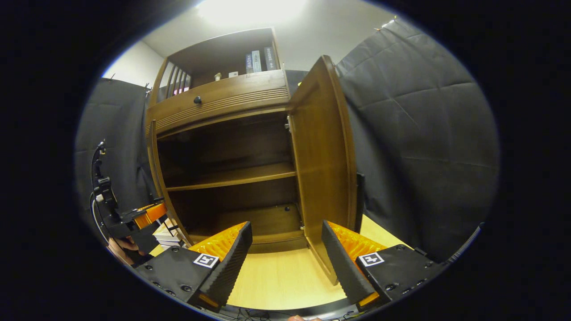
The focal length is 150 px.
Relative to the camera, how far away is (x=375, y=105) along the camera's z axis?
0.711 metres

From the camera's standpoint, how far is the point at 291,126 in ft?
1.248

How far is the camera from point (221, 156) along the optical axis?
0.757m

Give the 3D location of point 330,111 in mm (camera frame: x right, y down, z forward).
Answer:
(50, -67, 147)

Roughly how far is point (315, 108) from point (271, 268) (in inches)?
22.91

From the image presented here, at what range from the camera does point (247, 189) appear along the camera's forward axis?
32.27 inches

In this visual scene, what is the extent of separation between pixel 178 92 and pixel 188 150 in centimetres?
45.2

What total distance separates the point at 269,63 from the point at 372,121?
0.733 metres

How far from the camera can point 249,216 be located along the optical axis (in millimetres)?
723

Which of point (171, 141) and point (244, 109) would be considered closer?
point (244, 109)

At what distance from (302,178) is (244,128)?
527 mm

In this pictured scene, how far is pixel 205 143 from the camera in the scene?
2.400 ft

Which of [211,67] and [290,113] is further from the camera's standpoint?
[211,67]

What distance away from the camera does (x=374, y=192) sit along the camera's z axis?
886mm

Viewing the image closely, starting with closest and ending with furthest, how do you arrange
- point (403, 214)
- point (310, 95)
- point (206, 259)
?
point (206, 259) < point (310, 95) < point (403, 214)

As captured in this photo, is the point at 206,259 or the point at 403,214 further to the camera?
the point at 403,214

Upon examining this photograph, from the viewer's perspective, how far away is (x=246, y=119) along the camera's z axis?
44.1 cm

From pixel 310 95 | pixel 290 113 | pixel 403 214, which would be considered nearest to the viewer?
pixel 310 95

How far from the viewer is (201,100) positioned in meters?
0.364

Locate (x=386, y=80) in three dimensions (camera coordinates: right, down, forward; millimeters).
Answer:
(575, -545, 536)

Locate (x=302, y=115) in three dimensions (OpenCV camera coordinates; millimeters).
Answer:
(31, -107, 264)

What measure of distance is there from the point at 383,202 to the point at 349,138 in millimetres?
976

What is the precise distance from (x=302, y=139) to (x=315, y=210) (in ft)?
0.589
